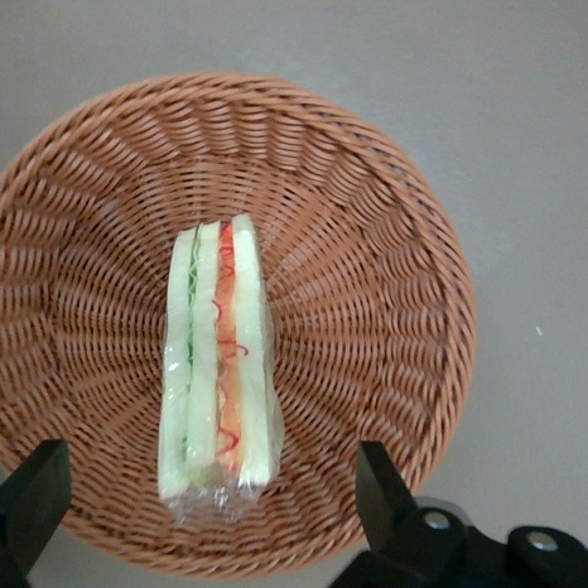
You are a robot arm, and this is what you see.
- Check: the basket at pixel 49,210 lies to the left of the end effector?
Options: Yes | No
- Yes
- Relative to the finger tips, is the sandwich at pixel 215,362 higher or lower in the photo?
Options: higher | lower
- higher
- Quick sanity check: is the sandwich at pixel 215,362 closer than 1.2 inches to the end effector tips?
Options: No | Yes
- No
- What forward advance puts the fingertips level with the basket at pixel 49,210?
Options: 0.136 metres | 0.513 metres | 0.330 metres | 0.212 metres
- 0.136 metres
